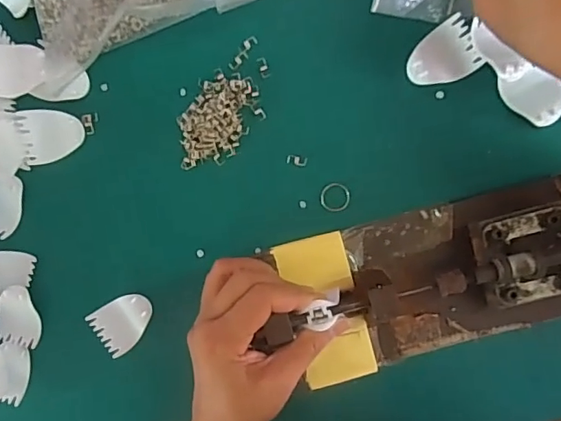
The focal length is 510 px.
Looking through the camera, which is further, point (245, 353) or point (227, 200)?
point (227, 200)

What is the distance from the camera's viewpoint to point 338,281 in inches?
14.78

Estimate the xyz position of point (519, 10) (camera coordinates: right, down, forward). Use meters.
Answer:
(0.126, -0.105, 0.319)

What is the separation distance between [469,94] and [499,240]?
0.357 ft

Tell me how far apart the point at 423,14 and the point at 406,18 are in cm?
1.3

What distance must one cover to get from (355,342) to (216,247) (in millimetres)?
124

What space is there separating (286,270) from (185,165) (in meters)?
0.110

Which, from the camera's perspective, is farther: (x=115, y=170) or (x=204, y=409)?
(x=115, y=170)

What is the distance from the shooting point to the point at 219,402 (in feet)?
1.027

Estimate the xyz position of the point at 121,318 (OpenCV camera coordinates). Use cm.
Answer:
(-12.2, 8.2, 37.2)

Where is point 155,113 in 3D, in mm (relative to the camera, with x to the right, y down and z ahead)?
(-96, -71, 394)

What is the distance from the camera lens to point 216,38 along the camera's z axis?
1.315 feet

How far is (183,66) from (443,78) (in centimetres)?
18.7

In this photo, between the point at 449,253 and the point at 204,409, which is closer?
the point at 204,409

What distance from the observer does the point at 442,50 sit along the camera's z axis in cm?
39.7

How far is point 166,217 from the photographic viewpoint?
391mm

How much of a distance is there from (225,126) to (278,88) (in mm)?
47

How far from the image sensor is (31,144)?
383 mm

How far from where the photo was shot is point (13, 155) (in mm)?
380

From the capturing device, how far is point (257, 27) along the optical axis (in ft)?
1.311

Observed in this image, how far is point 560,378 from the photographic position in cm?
46.0
